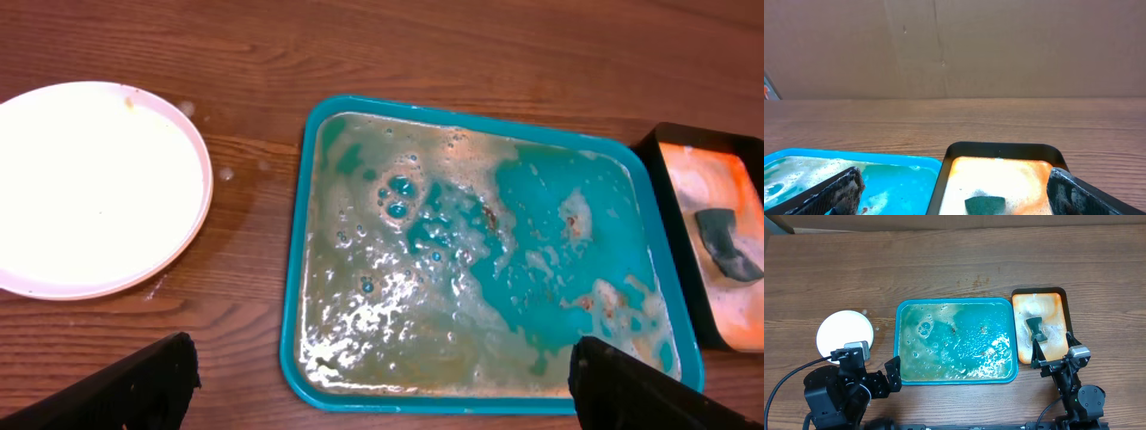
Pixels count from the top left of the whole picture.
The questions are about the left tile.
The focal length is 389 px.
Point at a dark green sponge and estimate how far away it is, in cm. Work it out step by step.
Position in the image: (729, 227)
Edge pixels: (709, 209), (744, 281)
Apparent size = √((744 − 709)² + (281 − 209)²) = 80 px
True size ≈ 8.5 cm
Depth = focal length × true size ÷ apparent size = 389 × 8.5 ÷ 80 = 41.3 cm
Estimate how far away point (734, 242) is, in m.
0.444
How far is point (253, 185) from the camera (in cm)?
36.7
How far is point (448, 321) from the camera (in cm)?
35.7
